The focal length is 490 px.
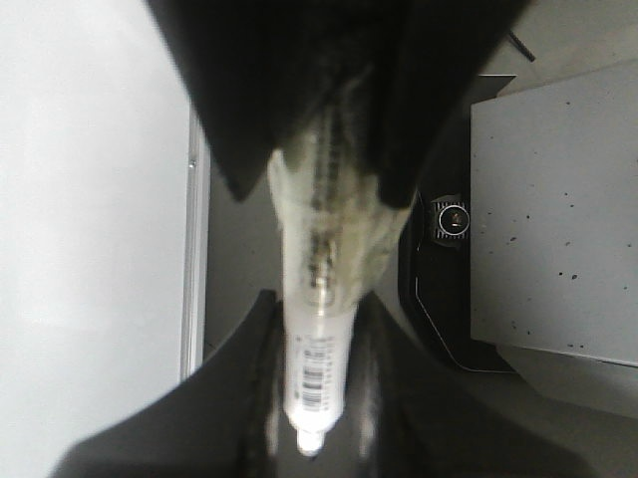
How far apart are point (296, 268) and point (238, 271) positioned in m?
0.921

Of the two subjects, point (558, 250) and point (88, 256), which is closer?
point (88, 256)

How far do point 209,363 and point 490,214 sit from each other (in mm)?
717

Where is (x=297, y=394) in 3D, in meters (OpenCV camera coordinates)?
(-0.005, 0.036, 0.100)

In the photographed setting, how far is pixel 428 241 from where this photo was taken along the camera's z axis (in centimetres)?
88.4

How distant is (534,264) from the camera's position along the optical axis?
640 mm

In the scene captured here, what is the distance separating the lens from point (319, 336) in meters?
0.092

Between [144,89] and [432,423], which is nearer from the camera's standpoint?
[432,423]

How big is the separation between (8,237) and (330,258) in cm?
20.8

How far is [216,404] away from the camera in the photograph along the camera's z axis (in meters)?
0.066

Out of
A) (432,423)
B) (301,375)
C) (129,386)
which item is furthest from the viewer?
(129,386)

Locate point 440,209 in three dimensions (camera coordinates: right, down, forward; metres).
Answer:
(0.201, -0.012, 0.819)

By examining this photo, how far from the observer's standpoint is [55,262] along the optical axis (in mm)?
246

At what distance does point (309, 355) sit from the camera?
0.095 m

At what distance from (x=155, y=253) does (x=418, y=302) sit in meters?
0.678

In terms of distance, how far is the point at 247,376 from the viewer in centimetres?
7.6

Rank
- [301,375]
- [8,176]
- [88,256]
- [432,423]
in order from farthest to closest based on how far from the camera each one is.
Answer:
1. [88,256]
2. [8,176]
3. [301,375]
4. [432,423]

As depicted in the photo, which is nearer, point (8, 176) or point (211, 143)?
point (211, 143)

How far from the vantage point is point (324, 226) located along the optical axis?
0.244ft

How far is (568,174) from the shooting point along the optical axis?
0.591 m

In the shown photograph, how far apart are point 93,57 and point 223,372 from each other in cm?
24.0

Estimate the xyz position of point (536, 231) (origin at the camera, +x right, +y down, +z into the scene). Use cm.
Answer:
(28.2, 1.9, 63.9)

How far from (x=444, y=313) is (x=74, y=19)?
0.763 meters
